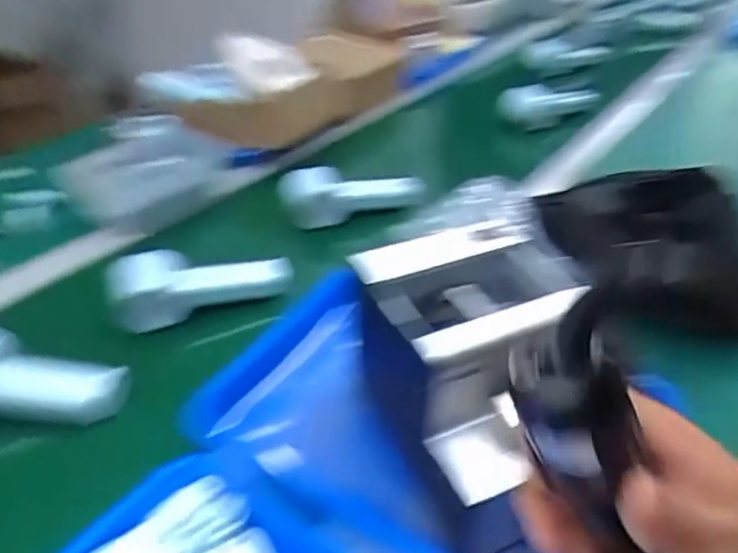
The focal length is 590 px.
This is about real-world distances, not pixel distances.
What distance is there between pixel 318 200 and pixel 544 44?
927mm

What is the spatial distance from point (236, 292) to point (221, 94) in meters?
0.441

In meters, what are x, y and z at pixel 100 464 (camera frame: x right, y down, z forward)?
(-0.257, 0.181, 0.568)

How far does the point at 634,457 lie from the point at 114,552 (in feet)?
1.041

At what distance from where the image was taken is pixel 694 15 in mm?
2119

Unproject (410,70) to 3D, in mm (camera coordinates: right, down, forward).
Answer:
(85, -425, 1221)

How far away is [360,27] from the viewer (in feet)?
5.580

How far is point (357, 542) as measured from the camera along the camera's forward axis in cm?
38.5

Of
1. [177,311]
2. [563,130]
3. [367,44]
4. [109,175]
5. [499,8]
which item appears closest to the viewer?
[177,311]

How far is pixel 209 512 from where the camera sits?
40.4 cm

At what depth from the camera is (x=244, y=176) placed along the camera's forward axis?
2.880 feet

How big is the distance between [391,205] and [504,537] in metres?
0.496

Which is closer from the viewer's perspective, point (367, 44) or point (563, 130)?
point (563, 130)

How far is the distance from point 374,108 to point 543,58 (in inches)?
18.54

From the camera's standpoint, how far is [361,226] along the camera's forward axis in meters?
0.776

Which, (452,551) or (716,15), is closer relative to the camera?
(452,551)

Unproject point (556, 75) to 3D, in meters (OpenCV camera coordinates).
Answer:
(0.423, -0.455, 1.338)

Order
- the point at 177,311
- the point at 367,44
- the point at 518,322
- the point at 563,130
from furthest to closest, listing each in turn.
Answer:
the point at 367,44
the point at 563,130
the point at 177,311
the point at 518,322

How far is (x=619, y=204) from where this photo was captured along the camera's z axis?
2.242 ft

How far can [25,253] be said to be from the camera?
711mm

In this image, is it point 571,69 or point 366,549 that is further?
point 571,69

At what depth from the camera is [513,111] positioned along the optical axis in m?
1.065

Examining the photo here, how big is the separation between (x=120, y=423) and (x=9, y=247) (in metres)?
0.302
